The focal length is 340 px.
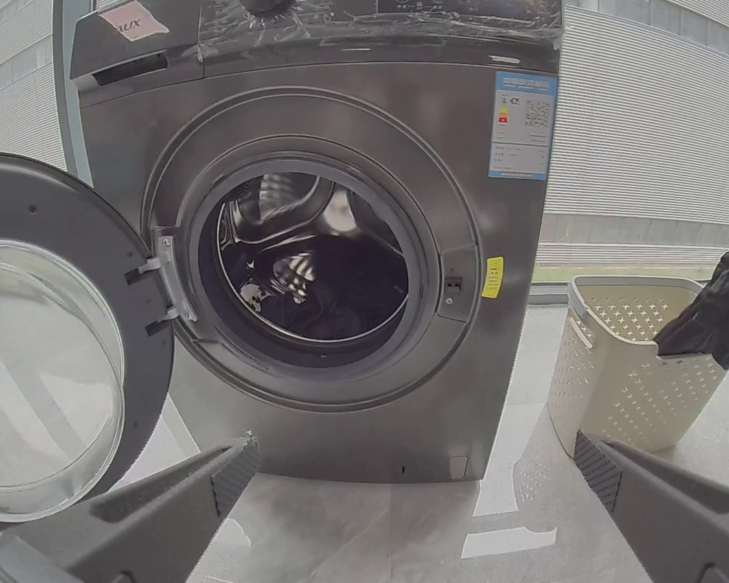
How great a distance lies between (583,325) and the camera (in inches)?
21.88

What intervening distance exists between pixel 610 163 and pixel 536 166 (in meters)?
1.019

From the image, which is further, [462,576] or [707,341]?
[462,576]

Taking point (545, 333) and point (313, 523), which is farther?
point (545, 333)

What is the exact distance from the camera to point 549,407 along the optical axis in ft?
2.399

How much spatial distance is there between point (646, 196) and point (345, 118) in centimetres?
132.1

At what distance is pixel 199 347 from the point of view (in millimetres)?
510

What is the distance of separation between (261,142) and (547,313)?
114.0 centimetres

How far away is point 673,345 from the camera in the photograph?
0.388 metres

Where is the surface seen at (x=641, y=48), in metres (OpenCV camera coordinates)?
(0.942, -0.845, 0.749)

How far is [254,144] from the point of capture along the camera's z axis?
34.9 cm

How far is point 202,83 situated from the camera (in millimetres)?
310

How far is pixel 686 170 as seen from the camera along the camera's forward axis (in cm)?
92.4

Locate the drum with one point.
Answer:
(312, 262)

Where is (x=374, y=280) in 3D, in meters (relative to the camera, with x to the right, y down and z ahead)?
(0.019, -0.021, 0.622)

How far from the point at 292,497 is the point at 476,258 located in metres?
0.587

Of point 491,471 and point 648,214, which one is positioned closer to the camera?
point 491,471

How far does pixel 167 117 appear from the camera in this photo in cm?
33.4
